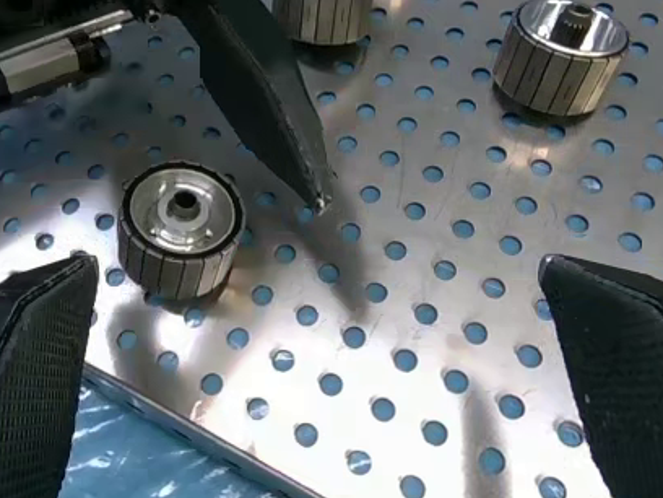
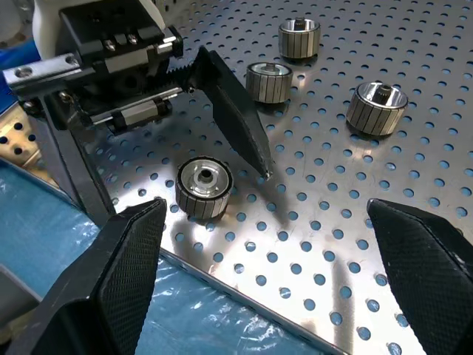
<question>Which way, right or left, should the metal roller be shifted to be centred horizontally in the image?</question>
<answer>left</answer>
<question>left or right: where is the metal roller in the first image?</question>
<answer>right</answer>
